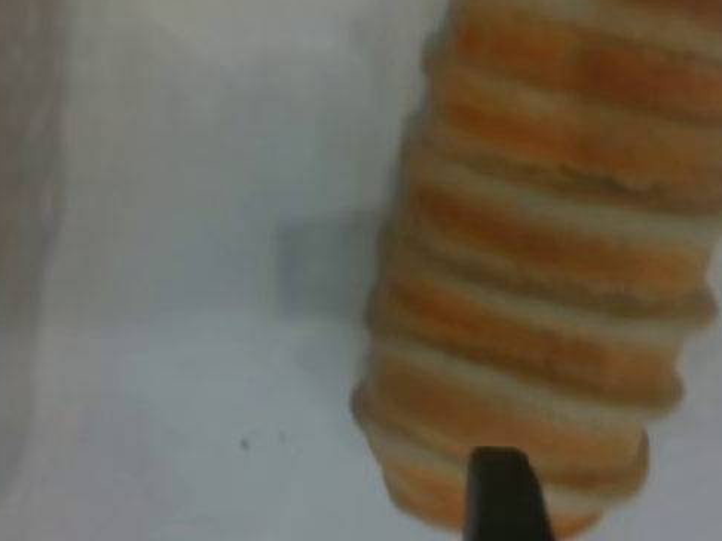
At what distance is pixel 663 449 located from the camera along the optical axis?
0.21 meters

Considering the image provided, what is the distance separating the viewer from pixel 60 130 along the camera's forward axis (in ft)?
0.62

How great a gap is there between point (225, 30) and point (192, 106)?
0.67 inches

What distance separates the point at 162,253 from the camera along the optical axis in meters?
0.20

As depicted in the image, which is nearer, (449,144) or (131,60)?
(449,144)

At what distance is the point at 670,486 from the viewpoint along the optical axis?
0.715 ft

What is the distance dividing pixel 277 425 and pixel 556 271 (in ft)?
0.28

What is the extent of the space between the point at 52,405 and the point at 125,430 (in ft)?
0.06

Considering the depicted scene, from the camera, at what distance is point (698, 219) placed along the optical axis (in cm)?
15.5

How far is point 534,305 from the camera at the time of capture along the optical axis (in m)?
0.16

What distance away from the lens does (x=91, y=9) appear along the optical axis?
0.18 m

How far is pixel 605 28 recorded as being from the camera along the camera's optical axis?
14.4cm

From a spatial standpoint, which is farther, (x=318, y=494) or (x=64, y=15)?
(x=318, y=494)

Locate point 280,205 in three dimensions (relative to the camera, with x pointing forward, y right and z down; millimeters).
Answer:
(195, -18, -14)

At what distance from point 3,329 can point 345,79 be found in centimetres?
9.5

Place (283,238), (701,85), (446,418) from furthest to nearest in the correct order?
(283,238), (446,418), (701,85)

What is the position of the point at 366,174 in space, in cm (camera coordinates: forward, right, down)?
(19.3, 0.1, -2.1)

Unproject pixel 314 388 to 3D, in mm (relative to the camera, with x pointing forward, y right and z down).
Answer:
(209, -11, 27)

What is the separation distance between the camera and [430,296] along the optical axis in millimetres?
165

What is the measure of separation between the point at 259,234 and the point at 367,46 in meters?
0.05

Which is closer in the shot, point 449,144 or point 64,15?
point 449,144

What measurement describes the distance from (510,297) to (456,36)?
4.6 centimetres

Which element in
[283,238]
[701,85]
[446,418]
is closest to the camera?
[701,85]
